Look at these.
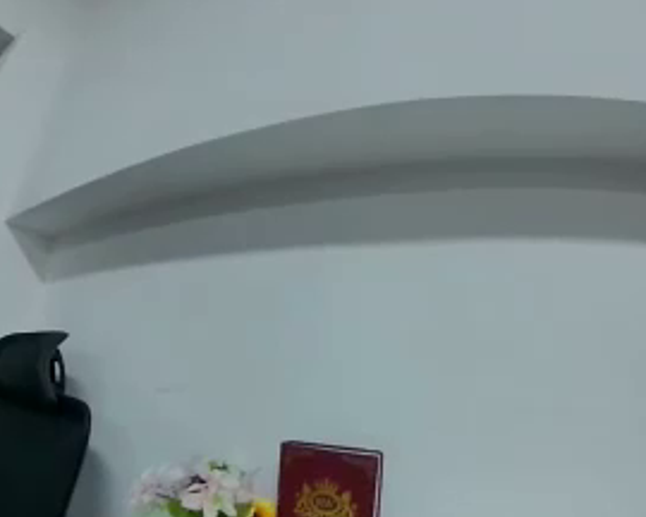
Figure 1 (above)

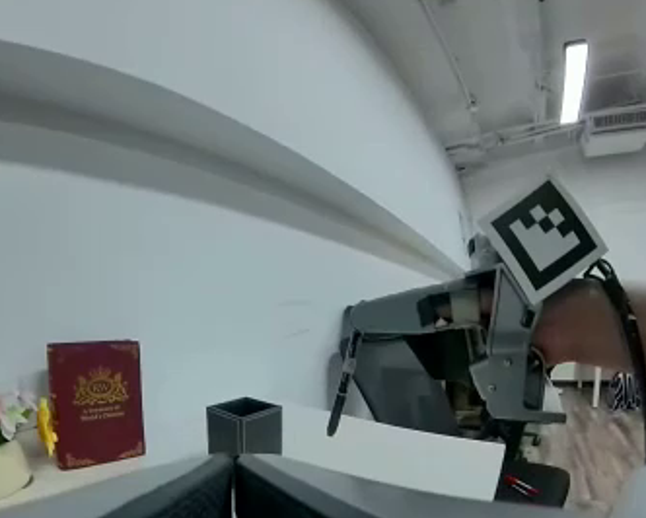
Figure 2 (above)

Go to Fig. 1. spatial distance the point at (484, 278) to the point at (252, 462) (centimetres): 51.3
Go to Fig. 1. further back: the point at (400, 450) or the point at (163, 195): point at (163, 195)
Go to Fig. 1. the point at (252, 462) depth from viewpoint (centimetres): 56.5
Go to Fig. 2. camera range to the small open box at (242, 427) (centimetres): 34.3
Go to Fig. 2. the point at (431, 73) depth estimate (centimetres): 290.4
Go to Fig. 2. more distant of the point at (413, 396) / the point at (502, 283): point at (413, 396)
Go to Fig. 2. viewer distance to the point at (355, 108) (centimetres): 137.6
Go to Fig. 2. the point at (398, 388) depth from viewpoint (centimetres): 112.8
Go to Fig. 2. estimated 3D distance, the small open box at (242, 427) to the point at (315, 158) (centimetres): 81.8
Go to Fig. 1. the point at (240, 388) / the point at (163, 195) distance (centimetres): 47.2
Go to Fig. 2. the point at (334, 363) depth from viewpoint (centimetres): 116.8
